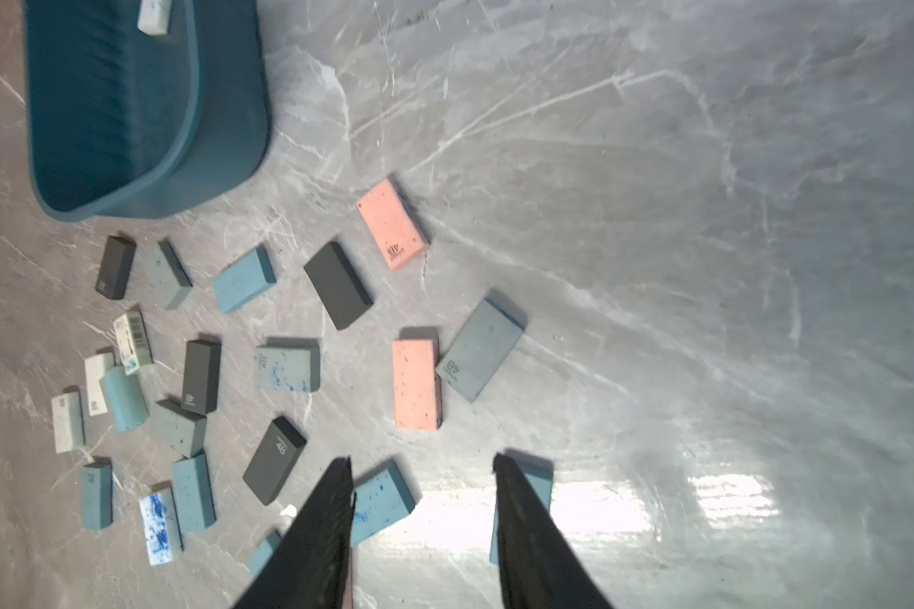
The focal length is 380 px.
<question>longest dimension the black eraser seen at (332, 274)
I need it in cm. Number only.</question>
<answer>4.6</answer>
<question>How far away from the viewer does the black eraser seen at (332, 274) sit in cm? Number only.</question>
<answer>22.9</answer>
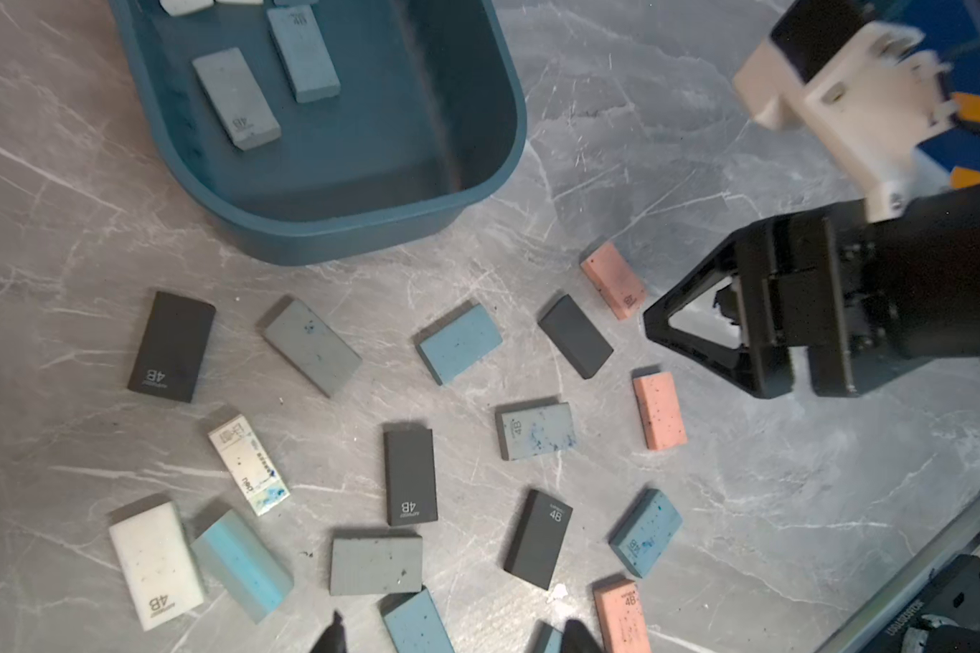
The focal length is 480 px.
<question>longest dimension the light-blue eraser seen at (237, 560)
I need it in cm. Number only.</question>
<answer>4.4</answer>
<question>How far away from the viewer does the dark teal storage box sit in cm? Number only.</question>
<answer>27.7</answer>
